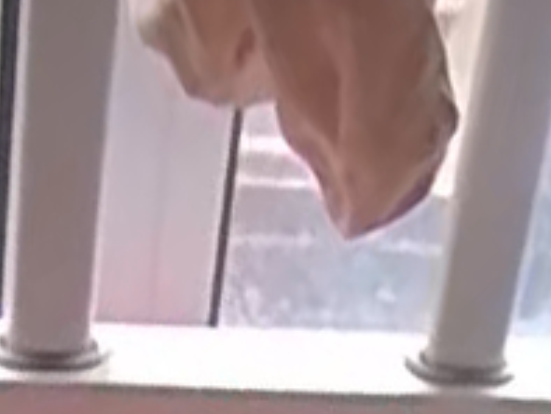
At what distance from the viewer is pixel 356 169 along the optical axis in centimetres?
50.1

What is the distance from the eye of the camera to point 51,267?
21.11 inches

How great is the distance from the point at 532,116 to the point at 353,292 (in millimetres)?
172

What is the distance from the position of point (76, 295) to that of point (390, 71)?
120 mm

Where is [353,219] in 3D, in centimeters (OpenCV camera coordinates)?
(2.1, 0.3, 51.5)

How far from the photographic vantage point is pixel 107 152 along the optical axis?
0.532 m

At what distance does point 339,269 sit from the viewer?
2.227ft

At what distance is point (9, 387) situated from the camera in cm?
56.1

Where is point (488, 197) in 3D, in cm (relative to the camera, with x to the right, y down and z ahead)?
(6.0, -0.3, 54.3)

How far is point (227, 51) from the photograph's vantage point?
1.663 feet

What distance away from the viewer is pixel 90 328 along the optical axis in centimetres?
55.3

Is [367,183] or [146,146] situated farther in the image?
[146,146]

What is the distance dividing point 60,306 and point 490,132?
0.131 metres

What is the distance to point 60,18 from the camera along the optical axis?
51.0 cm

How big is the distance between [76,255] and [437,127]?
0.113 m

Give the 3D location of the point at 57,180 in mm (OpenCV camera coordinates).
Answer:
(-61, -7, 535)

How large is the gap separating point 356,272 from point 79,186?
6.92 inches

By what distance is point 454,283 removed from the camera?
1.833 ft

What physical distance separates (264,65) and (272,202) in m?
0.147
